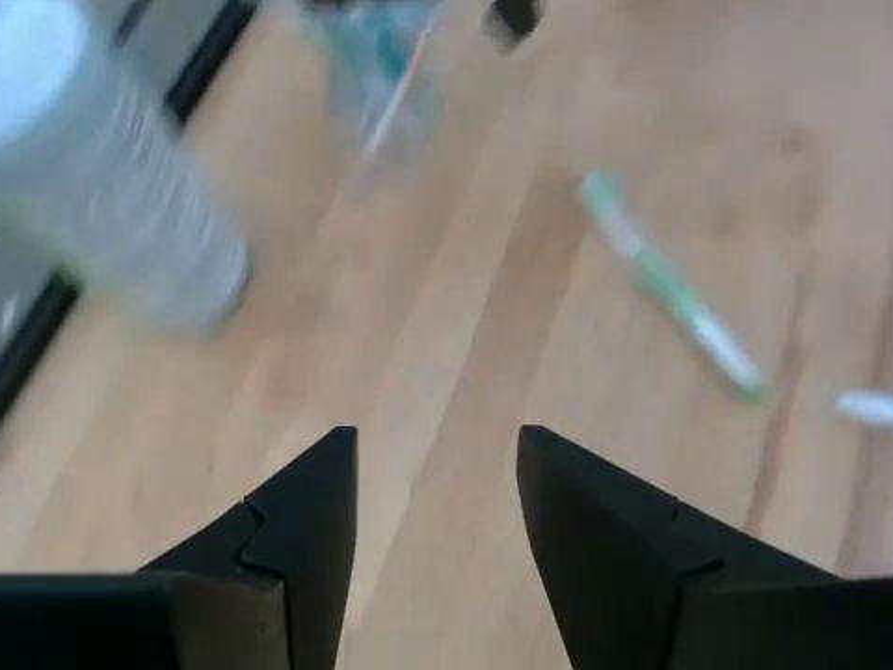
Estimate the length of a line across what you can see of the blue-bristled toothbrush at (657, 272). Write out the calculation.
Real span ≈ 19.2 cm
Opposite edges: (584, 175), (754, 399)
Span in pixels = √((754 − 584)² + (399 − 175)²) = 281 px
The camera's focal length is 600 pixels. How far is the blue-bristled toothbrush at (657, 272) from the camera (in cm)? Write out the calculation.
Distance from the camera = focal length × real span ÷ span in pixels = 600 × 19.2 ÷ 281 = 41.0 cm
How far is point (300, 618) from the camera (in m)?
0.065
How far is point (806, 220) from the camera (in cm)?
40.9
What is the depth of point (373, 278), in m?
0.441
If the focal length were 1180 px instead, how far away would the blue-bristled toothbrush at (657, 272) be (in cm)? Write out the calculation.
Distance from the camera = focal length × real span ÷ span in pixels = 1180 × 19.2 ÷ 281 = 80.6 cm
